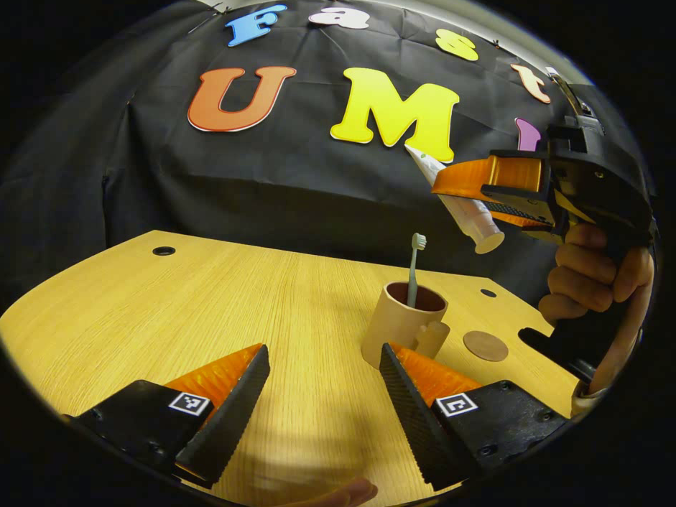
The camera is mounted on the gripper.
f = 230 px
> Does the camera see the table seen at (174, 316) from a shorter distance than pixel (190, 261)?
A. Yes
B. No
A.
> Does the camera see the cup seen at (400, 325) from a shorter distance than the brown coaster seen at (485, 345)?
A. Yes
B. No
A.
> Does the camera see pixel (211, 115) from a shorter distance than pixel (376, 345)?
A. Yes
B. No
B.
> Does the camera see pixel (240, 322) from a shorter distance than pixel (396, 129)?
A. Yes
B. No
A.
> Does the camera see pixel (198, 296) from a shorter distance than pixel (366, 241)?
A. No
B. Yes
B.
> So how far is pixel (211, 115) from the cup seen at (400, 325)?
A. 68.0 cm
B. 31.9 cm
A.
